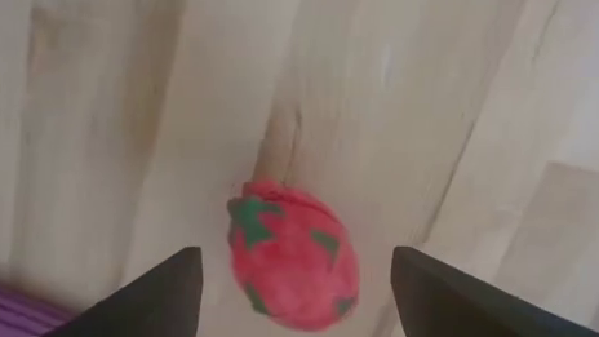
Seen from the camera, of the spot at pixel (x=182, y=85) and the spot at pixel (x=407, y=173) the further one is the spot at pixel (x=407, y=173).
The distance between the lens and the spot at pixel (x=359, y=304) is twenty-one centimetres.
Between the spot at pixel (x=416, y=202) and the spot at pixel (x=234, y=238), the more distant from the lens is the spot at pixel (x=416, y=202).
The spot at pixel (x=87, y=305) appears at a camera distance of eighteen centimetres.
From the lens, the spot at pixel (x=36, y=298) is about seventeen centimetres away.
